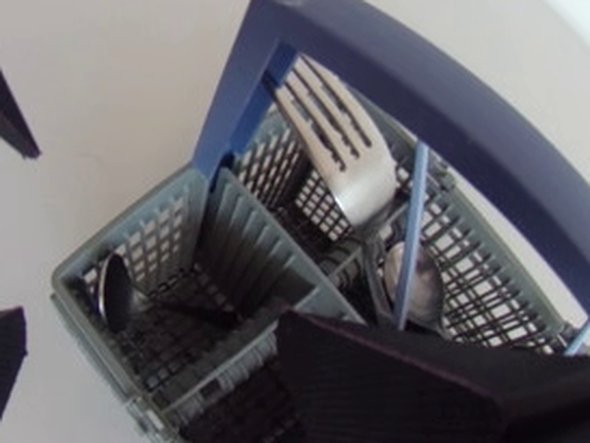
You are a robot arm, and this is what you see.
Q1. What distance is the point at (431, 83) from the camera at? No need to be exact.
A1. 9 cm

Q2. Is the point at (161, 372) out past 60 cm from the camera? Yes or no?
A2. No

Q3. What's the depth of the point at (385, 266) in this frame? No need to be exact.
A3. 21 cm

